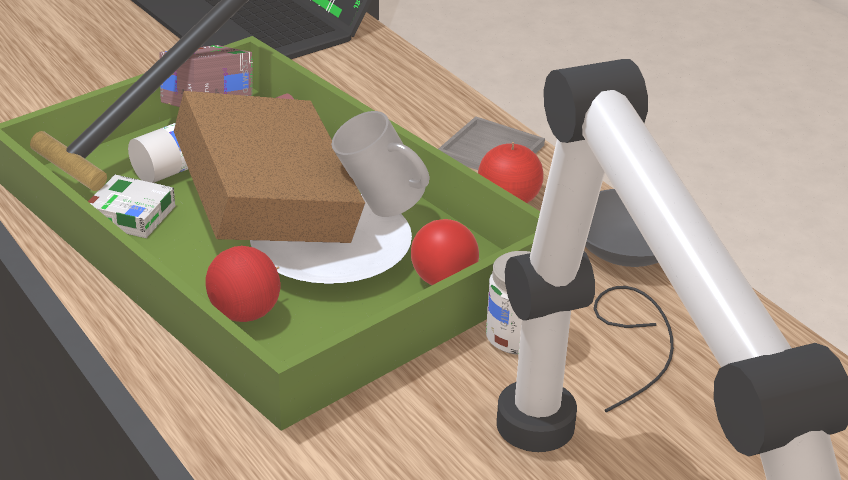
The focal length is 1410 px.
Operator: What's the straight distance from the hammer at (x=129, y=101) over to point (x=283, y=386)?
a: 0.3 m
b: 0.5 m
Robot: b: 0.5 m
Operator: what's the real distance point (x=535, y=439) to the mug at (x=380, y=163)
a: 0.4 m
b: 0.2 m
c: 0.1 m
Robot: a: 0.4 m
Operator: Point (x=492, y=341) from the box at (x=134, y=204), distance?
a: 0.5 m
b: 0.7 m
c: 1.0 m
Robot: a: 0.5 m
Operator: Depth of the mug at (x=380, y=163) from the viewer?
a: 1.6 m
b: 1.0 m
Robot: a: 1.6 m
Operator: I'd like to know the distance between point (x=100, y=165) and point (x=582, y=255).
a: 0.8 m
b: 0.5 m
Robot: a: 0.8 m
